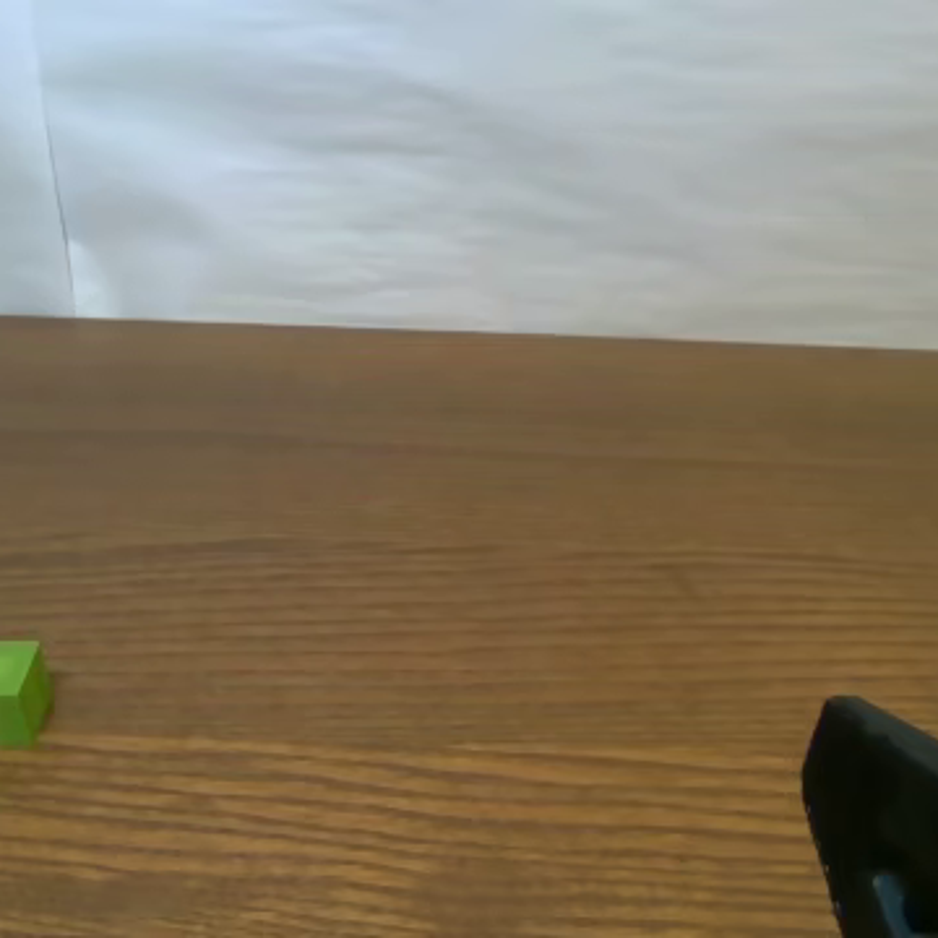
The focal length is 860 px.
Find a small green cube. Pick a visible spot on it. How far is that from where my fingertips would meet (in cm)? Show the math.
Where the fingertips would meet: pixel (387, 740), depth ≈ 9.9 cm
Small green cube: pixel (3, 681), depth ≈ 30.1 cm
Forward = object depth - fingertip depth = 30.1 - 9.9 = 20.2 cm
Right of the fingertips ≈ -13.5 cm
Down from the fingertips ≈ 4.1 cm
Straight-line distance = sqrt(forward^2 + right^2 + down^2) = sqrt(20.2^2 + (-13.5)^2 + 4.1^2) = 24.6 cm
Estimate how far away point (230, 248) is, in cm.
60.4
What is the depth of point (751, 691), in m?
0.338
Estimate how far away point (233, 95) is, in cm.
54.8
